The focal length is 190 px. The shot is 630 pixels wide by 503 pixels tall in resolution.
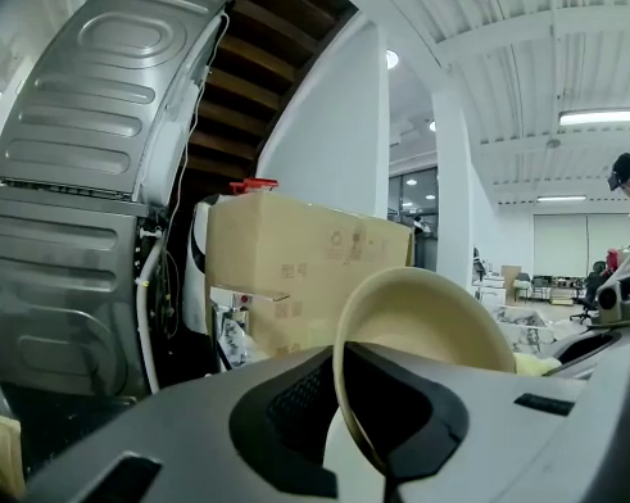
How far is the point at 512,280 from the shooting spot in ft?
11.544

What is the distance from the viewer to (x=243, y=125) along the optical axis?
1449 mm

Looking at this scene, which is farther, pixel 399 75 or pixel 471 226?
pixel 399 75

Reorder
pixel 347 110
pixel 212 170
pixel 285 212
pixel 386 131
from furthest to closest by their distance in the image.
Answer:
pixel 212 170, pixel 347 110, pixel 386 131, pixel 285 212

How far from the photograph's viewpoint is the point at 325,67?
120.4 cm

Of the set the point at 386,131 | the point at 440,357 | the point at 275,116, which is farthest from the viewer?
the point at 275,116

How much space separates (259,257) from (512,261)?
20.995 feet

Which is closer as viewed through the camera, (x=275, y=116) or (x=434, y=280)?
(x=434, y=280)

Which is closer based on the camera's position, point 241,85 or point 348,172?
point 348,172

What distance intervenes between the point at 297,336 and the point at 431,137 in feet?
14.239

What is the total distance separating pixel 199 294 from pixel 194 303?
6.5 cm

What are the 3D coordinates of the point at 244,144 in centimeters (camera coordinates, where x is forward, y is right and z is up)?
(166.3, -68.7, 99.3)

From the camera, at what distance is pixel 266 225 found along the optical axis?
313 millimetres

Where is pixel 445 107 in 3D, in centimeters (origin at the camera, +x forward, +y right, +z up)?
(120.1, 110.0, 127.4)

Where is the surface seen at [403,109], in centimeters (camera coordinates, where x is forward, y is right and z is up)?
(256.2, 141.0, 239.2)

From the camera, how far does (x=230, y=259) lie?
1.259ft

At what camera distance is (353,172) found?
917mm

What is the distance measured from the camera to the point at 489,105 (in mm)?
1367

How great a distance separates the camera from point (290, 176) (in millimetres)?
1445

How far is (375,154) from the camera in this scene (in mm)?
814

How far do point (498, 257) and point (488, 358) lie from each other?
20.756ft

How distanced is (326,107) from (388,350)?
4.877ft

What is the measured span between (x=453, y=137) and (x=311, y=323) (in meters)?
1.736
